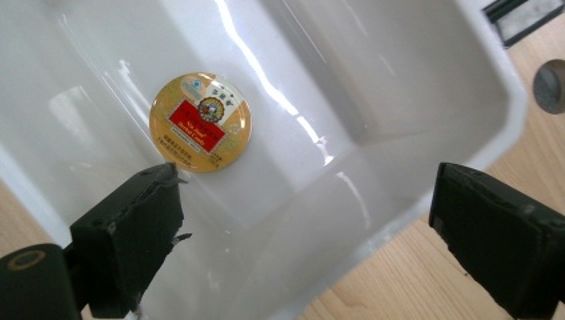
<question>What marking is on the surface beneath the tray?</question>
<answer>Wood grain.</answer>
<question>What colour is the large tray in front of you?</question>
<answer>The tray is white.</answer>
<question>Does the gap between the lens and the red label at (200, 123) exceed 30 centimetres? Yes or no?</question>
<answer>no</answer>
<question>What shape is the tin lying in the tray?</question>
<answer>The tin is round.</answer>
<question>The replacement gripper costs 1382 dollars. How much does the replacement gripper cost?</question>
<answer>The replacement gripper costs 1382 dollars.</answer>
